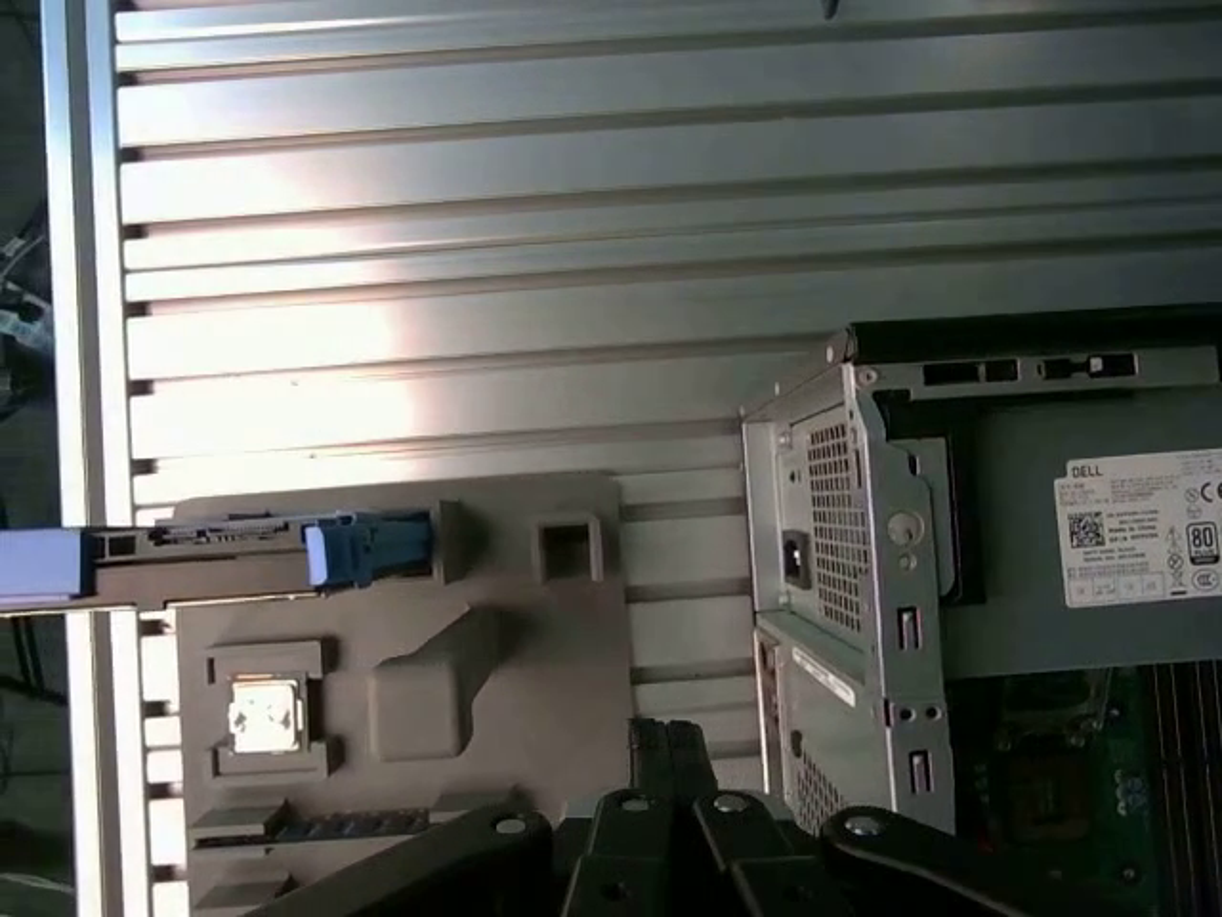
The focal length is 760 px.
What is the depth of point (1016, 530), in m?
0.22
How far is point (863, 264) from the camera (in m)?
0.38
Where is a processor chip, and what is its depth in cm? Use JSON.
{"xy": [264, 707], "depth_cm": 35.0}
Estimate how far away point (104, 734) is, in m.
0.37
